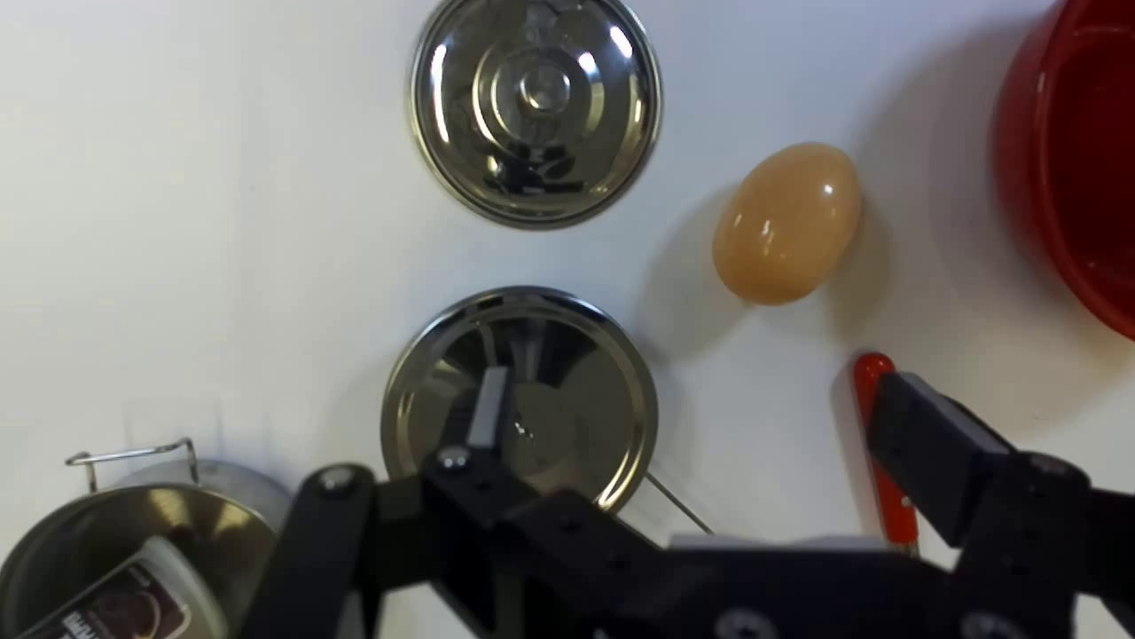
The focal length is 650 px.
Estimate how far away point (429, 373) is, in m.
0.23
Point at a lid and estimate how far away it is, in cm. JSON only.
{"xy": [575, 381], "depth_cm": 23.6}
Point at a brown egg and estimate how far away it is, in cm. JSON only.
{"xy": [787, 224], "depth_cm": 22.1}
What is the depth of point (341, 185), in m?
0.24
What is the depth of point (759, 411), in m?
0.28
